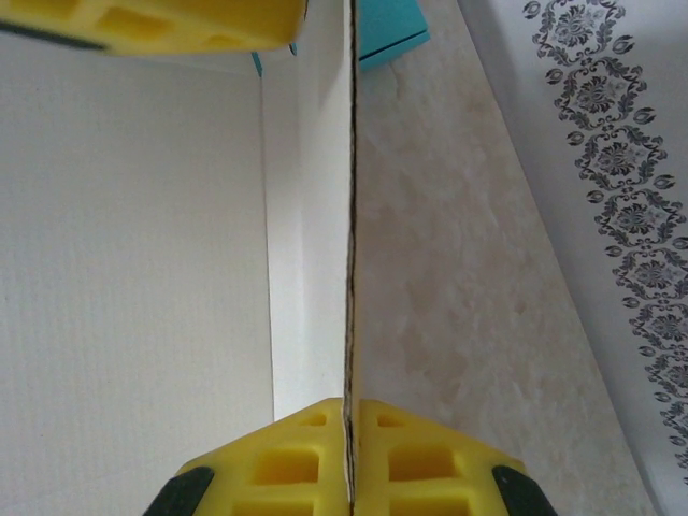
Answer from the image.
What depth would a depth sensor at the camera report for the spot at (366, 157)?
0.299 m
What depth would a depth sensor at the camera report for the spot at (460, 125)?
0.362 m
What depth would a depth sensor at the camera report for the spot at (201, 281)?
0.226 m
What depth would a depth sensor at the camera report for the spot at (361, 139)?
0.298 m
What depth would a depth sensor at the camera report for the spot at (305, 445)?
0.071 m
